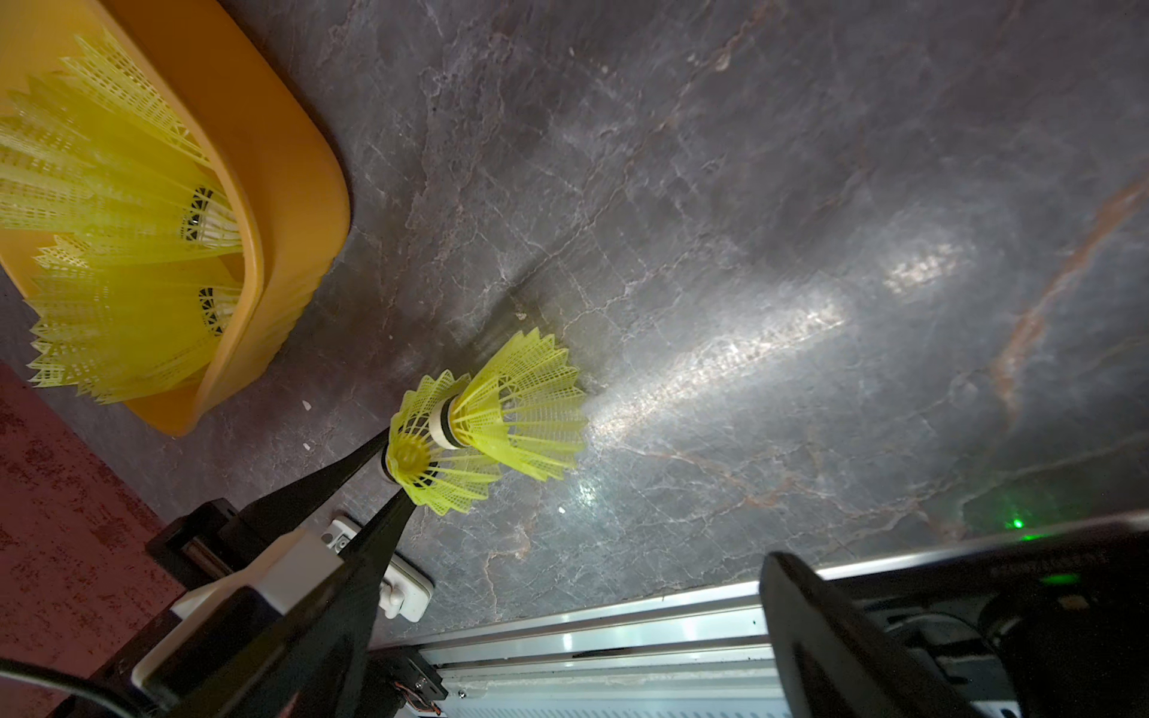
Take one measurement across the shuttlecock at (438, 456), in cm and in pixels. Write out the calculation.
True size ≈ 6.2 cm
Edges: (416, 390), (456, 510)
Size in pixels = sqrt((456 - 416)^2 + (510 - 390)^2) = 126 px
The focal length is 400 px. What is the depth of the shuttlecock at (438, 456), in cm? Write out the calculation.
Distance from the camera = focal length * true size / size in pixels = 400 * 6.2 / 126 = 19.7 cm
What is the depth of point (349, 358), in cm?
27.4
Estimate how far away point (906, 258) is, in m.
0.140
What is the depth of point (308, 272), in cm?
21.1
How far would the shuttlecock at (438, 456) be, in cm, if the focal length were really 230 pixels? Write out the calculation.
Distance from the camera = focal length * true size / size in pixels = 230 * 6.2 / 126 = 11.3 cm
